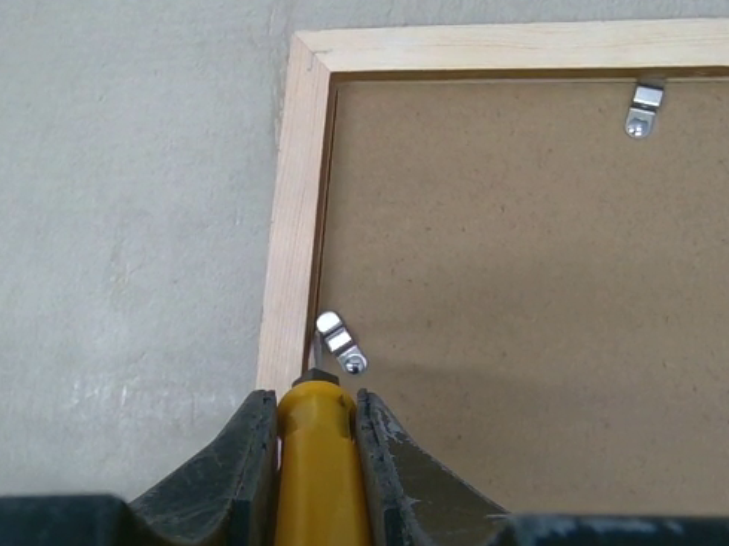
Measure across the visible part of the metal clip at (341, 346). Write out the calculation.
Actual span: about 2.2 cm
Opposite edges: (321, 313), (358, 372)
Apparent span = sqrt((358 - 321)^2 + (372 - 313)^2) = 70 px
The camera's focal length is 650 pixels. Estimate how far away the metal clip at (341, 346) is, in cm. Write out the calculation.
Distance from the camera = focal length * actual span / apparent span = 650 * 2.2 / 70 = 20.4 cm
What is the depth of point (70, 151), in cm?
25.1
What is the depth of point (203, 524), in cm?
7.3
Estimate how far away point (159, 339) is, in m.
0.232
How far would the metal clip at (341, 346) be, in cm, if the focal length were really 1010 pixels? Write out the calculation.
Distance from the camera = focal length * actual span / apparent span = 1010 * 2.2 / 70 = 31.7 cm
